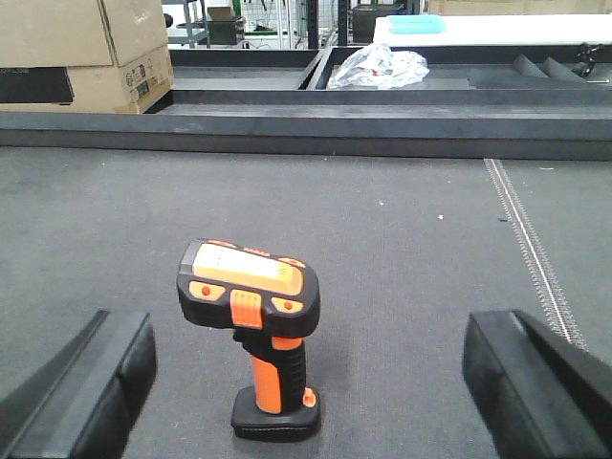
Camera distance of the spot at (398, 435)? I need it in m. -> Approximately 0.417 metres
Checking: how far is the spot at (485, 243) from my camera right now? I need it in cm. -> Approximately 65.2 centimetres
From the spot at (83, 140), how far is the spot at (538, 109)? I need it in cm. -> Approximately 96.2 centimetres
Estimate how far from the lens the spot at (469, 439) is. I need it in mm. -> Approximately 412 millimetres
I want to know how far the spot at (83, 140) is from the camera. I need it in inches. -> Approximately 39.1 inches
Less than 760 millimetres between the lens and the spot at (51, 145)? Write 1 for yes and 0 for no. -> 0
